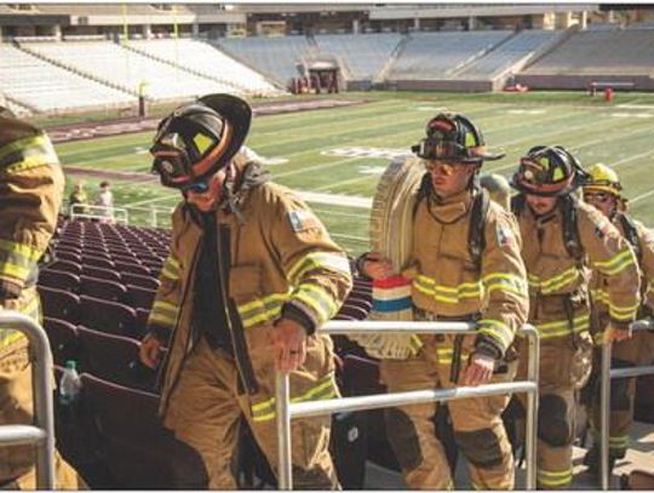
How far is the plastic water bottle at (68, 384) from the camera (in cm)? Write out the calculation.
Edge pixels: (69, 360), (69, 403)
Real size ≈ 17.7 cm
Size in the image = 403 - 360 = 43 px
Focal length ≈ 910 px
Distance from the camera = focal length · real size / size in the image = 910 · 17.7 / 43 = 374.6 cm
